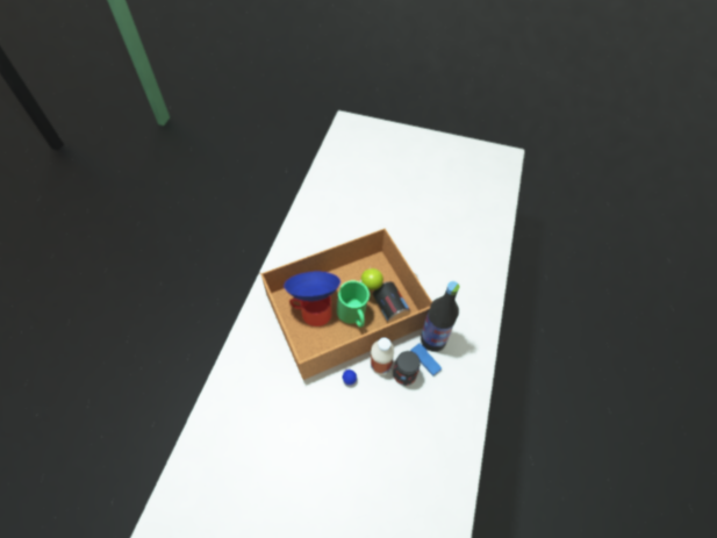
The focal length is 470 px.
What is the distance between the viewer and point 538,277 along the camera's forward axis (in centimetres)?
251.4

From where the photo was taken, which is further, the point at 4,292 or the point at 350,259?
the point at 4,292

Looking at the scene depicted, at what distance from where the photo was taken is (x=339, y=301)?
4.224 ft

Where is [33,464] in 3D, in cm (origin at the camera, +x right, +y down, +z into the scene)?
(-135.3, 81.2, 193.5)

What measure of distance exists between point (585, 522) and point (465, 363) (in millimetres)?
1111

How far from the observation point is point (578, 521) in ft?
6.145

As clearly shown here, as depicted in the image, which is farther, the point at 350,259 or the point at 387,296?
the point at 350,259

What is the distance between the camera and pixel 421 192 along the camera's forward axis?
1.672 m

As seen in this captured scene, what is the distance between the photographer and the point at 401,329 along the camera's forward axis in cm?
130.6

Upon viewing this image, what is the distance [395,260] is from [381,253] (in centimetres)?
9.5

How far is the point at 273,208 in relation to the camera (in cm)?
272.9

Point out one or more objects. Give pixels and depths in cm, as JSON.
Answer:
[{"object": "jar", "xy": [406, 367], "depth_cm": 120.6}, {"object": "block", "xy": [427, 359], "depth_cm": 130.3}, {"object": "mug", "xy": [353, 298], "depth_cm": 139.0}, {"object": "bottle", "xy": [441, 320], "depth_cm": 117.8}]

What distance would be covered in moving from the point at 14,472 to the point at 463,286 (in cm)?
196.4

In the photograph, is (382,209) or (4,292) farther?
(4,292)

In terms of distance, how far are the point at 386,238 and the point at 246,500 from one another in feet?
2.637

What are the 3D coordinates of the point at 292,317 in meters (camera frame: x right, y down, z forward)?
(-0.196, 0.144, 1.380)

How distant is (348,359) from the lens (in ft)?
4.284

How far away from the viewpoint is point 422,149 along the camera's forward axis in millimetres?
1794
